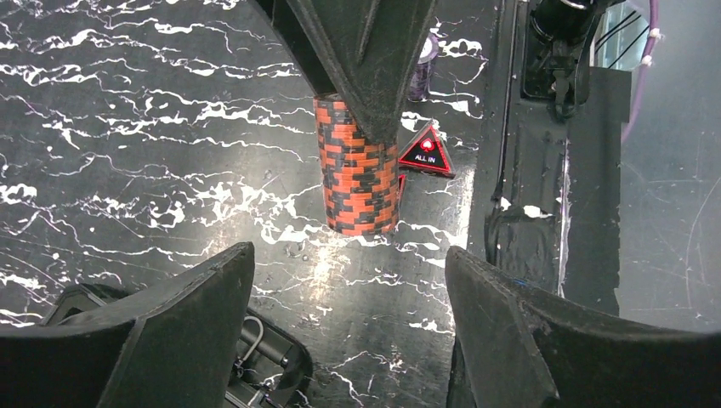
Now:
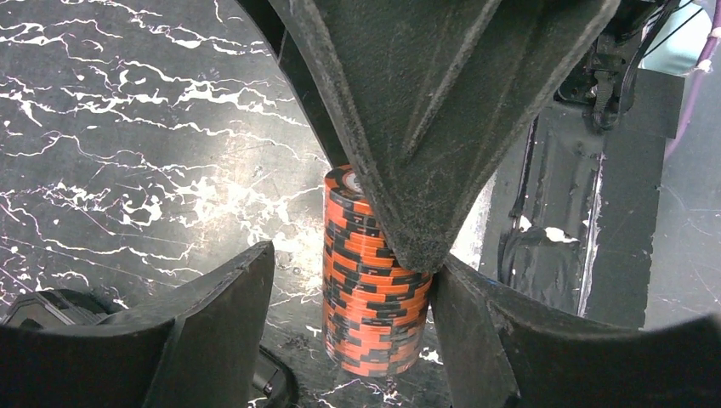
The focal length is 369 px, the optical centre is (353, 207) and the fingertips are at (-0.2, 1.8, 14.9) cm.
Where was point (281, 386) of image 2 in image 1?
[295, 360]
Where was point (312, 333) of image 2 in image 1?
[322, 312]
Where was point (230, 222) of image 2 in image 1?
[245, 219]
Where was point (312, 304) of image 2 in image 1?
[321, 286]
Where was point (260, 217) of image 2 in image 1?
[271, 213]
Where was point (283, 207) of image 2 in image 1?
[291, 204]
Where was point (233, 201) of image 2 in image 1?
[247, 201]
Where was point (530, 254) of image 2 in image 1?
[512, 230]
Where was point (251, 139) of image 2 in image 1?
[260, 148]
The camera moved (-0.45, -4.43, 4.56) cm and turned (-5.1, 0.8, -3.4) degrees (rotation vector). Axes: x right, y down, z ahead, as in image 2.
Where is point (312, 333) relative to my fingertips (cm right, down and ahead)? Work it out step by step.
In image 1: (322, 312)
Lens distortion: small
With the camera's turn undone = (322, 312) rotated by (5.1, -0.8, 3.4) degrees = (312, 275)
Disparity in y = 275 - 333 = -58 px
Pixels from centre = 275 - 207 = 68 px
Depth = (focal length * move down - pixels from centre * move ahead) / disparity = (369 * (-4.43) - 68 * 4.56) / (-58) = (-1634.67 - 310.08) / (-58) = -1944.75 / (-58) = 33.5 cm
Right of the camera = (x - centre x) * depth / focal length = (312 - 353) * 33.5 / 369 = -3.7 cm
Down from the camera = (y - centre y) * depth / focal length = (333 - 207) * 33.5 / 369 = 11.4 cm
From the fingertips = (right, down, depth) - fingertips = (-3.7, 11.4, 33.5) - (-0.2, 1.8, 14.9) = (-3.5, 9.6, 18.6) cm
Would closing now pinch that exact spot? no
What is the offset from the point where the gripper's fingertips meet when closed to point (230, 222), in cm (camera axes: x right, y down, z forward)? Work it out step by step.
In image 1: (245, 219)
Lens distortion: small
With the camera's turn undone = (245, 219) rotated by (5.1, -0.8, 3.4) degrees = (240, 180)
Disparity in y = 180 - 222 = -42 px
Pixels from centre = 180 - 207 = -27 px
Depth = (focal length * move down - pixels from centre * move ahead) / disparity = (369 * (-4.43) - (-27) * 4.56) / (-42) = (-1634.67 - (-123.12)) / (-42) = -1511.55 / (-42) = 36.0 cm
Right of the camera = (x - centre x) * depth / focal length = (230 - 353) * 36.0 / 369 = -12.0 cm
Down from the camera = (y - centre y) * depth / focal length = (222 - 207) * 36.0 / 369 = 1.5 cm
From the fingertips = (right, down, depth) - fingertips = (-12.0, 1.5, 36.0) - (-0.2, 1.8, 14.9) = (-11.8, -0.3, 21.1) cm
Would closing now pinch that exact spot? no
